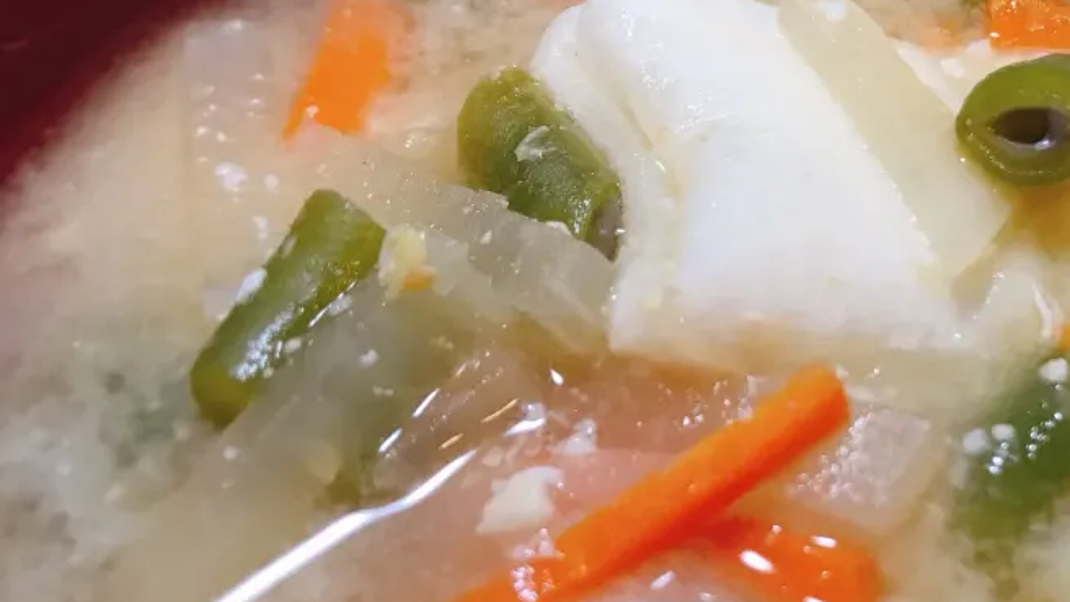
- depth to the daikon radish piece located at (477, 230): 5.4 inches
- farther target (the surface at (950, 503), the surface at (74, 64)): the surface at (74, 64)
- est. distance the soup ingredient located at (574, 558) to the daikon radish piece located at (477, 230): 0.9 inches
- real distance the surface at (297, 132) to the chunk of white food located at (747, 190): 1.4 inches
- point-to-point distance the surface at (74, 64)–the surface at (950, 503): 2.9 inches
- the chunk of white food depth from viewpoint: 5.4 inches
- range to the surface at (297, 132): 6.0 inches
